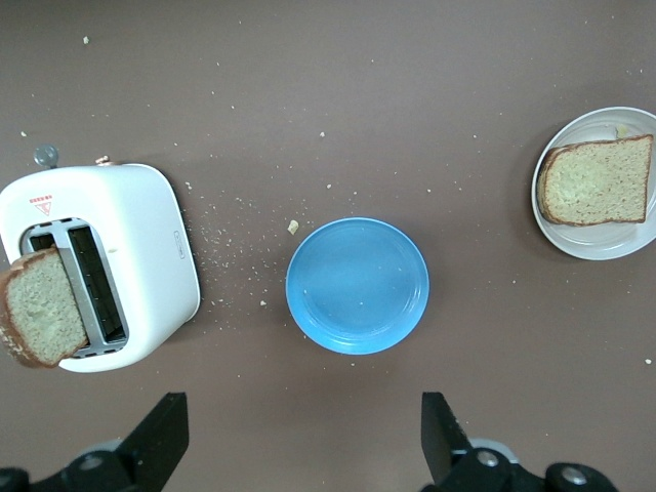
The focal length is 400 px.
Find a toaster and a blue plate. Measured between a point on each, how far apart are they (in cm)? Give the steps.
Toaster: pixel (110, 217), depth ≈ 39.9 cm
Blue plate: pixel (356, 286), depth ≈ 56.5 cm
Gap across the image ≈ 27.2 cm
Depth gap = 56.5 − 39.9 = 16.6 cm
Straight-line distance = √(gap across the image² + depth gap²) = √(27.2² + 16.6²) = 31.9 cm
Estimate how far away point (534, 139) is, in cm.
52.5
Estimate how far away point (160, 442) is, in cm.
12.6
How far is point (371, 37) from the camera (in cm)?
50.4
